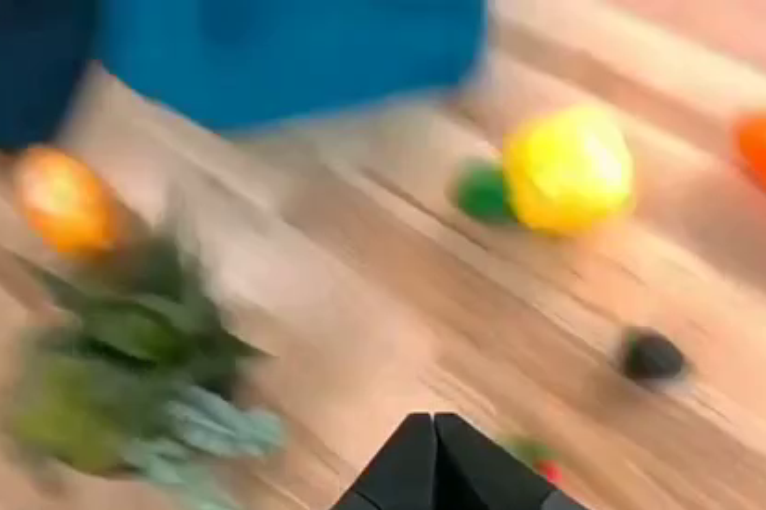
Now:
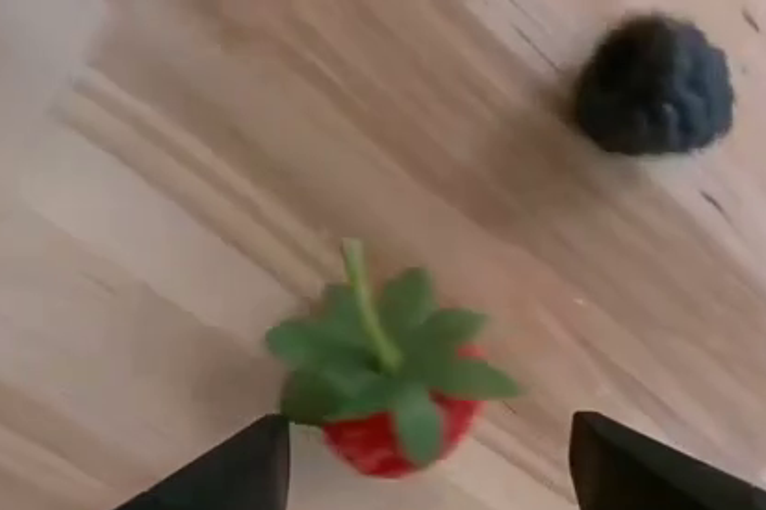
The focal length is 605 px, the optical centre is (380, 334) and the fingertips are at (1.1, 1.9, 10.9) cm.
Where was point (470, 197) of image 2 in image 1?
[581, 404]
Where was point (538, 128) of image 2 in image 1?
[608, 375]
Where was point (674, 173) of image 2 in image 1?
[672, 387]
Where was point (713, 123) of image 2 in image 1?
[670, 363]
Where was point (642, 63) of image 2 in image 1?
[638, 346]
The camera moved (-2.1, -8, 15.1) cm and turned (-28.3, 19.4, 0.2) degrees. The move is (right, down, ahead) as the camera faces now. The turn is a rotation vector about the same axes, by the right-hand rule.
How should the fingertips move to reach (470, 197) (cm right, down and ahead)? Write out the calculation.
In image 1: (581, 404)
Lens distortion: small
Without the rotation = (581, 404) rotated by (28.3, -19.4, -0.2) degrees = (371, 94)
Shift in y = 94 - 197 = -103 px
Pixels from centre = 94 - 334 = -240 px
Depth = (focal length · move down - pixels from centre · move ahead) / shift = (605 · (-8) - (-240) · 15.1) / (-103) = (-4840 - (-3624)) / (-103) = -1216 / (-103) = 11.8 cm
Right of the camera = (x - centre x) · depth / focal length = (470 - 380) · 11.8 / 605 = 1.8 cm
Down from the camera = (y - centre y) · depth / focal length = (197 - 334) · 11.8 / 605 = -2.7 cm
Offset = (right, down, depth) - fingertips = (1.8, -2.7, 11.8) - (1.1, 1.9, 10.9) = (0.7, -4.6, 0.9) cm
Between the fingers? no
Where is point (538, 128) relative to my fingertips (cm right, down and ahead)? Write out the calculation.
In image 1: (608, 375)
Lens distortion: small
Without the rotation = (608, 375) rotated by (28.3, -19.4, -0.2) degrees = (399, 64)
Shift in x = 399 - 538 = -139 px
Pixels from centre = 399 - 380 = 19 px
Depth = (focal length · move right - pixels from centre · move ahead) / shift = (605 · (-2.1) - 19 · 15.1) / (-139) = (-1270.5 - 286.9) / (-139) = -1557.4 / (-139) = 11.2 cm
Right of the camera = (x - centre x) · depth / focal length = (538 - 380) · 11.2 / 605 = 2.9 cm
Down from the camera = (y - centre y) · depth / focal length = (128 - 334) · 11.2 / 605 = -3.8 cm
Offset = (right, down, depth) - fingertips = (2.9, -3.8, 11.2) - (1.1, 1.9, 10.9) = (1.8, -5.7, 0.3) cm
Between the fingers? no
